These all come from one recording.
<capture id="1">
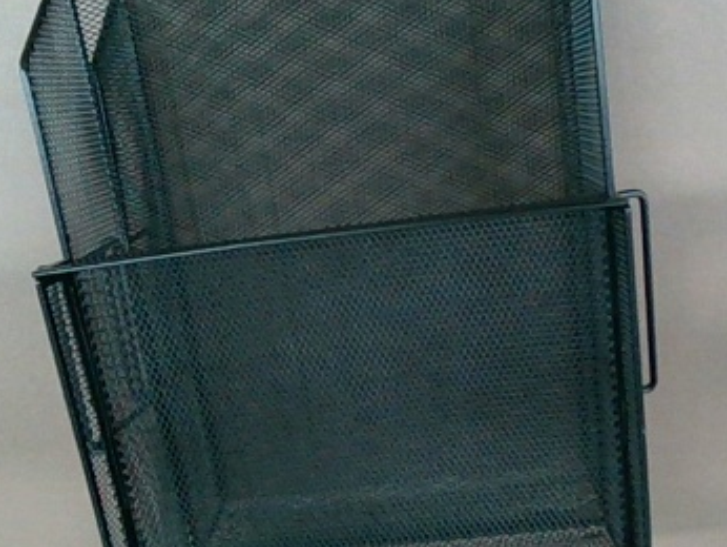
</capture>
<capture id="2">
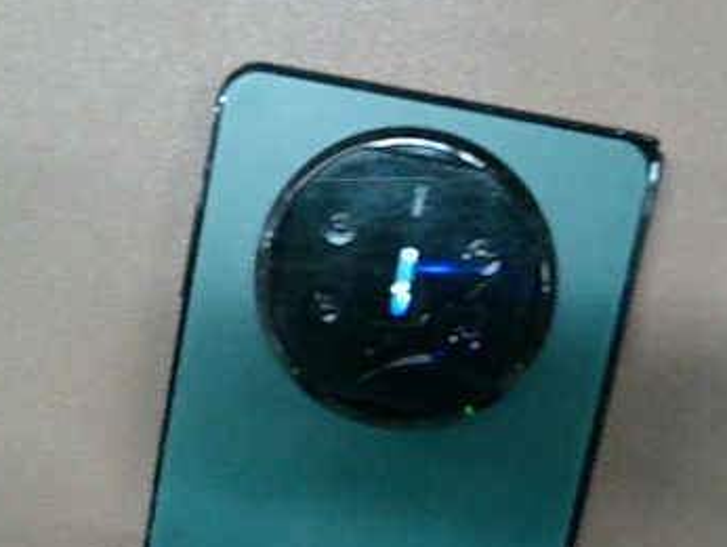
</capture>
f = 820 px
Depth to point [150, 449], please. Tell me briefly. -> It's about 147 mm away.
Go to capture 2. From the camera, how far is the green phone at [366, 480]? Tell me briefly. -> The camera is 133 mm from the green phone at [366, 480].
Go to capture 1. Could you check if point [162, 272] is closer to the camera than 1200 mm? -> Yes.
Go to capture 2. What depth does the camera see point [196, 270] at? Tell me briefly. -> The camera is 134 mm from point [196, 270].
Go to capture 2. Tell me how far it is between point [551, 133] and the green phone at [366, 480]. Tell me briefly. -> Best guess: 63 mm.
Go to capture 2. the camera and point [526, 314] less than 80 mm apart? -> No.
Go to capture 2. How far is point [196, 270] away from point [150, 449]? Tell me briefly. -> ~37 mm
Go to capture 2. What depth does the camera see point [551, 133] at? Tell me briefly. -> Close to 125 mm.
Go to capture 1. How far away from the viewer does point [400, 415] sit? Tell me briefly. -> 502 mm from the camera.
